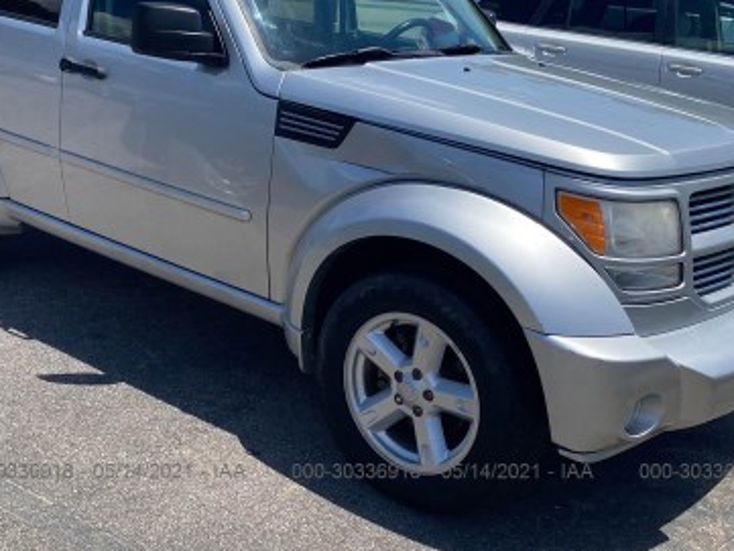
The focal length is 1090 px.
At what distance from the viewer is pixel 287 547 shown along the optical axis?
3.53m

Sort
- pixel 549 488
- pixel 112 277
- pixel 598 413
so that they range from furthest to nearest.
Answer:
pixel 112 277 → pixel 549 488 → pixel 598 413

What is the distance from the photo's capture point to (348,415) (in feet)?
12.7

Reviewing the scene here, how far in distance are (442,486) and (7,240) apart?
3851 mm

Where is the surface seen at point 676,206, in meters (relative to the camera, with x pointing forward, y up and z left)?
(3.58, 0.22, -0.99)

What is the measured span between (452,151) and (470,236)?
1.12ft

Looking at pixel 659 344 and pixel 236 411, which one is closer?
pixel 659 344

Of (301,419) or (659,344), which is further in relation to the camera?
(301,419)

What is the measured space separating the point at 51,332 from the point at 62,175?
0.77 m

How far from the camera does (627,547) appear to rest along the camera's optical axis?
3.76m

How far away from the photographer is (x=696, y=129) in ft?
13.1

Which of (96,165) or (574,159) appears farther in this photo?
(96,165)

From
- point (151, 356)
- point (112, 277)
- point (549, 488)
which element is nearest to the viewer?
point (549, 488)

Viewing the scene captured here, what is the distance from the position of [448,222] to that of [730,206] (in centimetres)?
105

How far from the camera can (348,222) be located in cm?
377

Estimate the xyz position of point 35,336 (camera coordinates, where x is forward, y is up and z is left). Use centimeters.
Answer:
(506, -29, 157)

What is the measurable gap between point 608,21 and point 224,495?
252 inches

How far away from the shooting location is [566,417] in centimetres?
342

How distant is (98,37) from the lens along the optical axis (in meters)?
4.71

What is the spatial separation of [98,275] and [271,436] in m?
2.10

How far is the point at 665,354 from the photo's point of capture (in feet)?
11.4

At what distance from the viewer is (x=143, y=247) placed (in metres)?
4.67

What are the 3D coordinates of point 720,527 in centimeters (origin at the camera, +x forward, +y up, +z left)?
(394, -87, -122)
